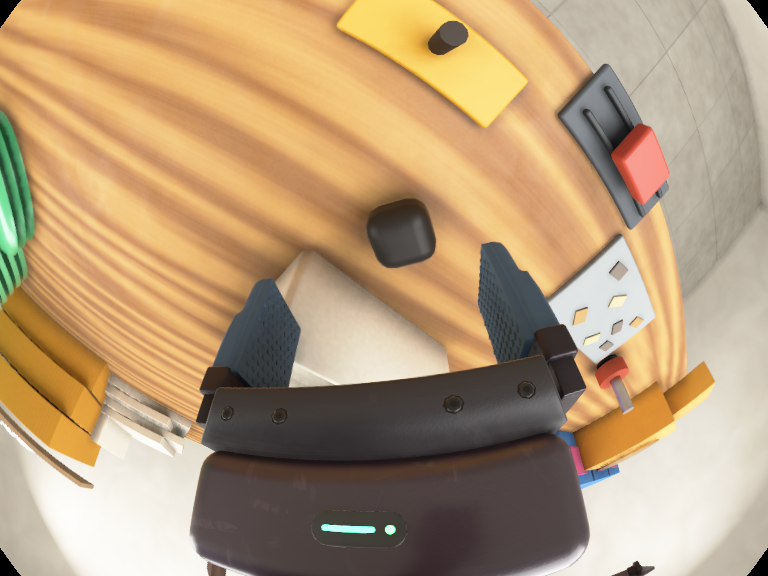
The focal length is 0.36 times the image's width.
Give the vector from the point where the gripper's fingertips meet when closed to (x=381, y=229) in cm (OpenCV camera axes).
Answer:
(0.0, -4.1, 5.3)

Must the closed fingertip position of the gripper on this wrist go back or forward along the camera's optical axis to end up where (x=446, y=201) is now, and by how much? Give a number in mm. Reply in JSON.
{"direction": "forward", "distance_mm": 74}

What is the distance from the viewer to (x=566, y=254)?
232mm

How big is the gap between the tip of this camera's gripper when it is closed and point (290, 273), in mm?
113

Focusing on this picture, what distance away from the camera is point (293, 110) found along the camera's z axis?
159 mm

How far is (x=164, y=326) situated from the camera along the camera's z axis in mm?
318

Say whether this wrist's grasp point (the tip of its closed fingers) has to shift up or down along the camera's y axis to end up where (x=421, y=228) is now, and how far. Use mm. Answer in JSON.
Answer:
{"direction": "up", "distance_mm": 41}

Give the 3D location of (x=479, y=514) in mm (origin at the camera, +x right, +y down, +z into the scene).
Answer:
(18, 43, 38)

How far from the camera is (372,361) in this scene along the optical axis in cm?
21.0

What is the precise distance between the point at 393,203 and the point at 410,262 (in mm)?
44

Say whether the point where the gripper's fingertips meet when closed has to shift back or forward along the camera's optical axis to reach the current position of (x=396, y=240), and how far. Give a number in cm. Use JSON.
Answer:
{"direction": "forward", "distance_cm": 5.7}

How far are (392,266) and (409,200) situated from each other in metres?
0.050

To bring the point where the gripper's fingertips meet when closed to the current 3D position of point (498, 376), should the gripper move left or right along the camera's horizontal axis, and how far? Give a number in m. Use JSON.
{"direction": "right", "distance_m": 0.029}

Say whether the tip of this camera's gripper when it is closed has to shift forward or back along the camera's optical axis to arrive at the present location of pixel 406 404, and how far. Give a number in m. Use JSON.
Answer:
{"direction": "back", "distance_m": 0.071}

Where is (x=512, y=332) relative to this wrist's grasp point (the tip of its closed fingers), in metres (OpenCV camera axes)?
(0.046, 0.014, -0.044)

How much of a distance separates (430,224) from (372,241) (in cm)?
4.2

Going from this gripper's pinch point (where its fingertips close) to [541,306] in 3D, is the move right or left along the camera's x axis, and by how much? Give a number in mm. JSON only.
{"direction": "right", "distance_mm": 53}

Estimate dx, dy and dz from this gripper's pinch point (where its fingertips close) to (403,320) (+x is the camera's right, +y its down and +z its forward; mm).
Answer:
(22, 31, 148)

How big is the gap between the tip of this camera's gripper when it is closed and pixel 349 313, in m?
0.096

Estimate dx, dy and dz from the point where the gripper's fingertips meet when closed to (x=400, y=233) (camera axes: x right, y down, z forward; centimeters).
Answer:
(1.3, -3.8, 5.3)
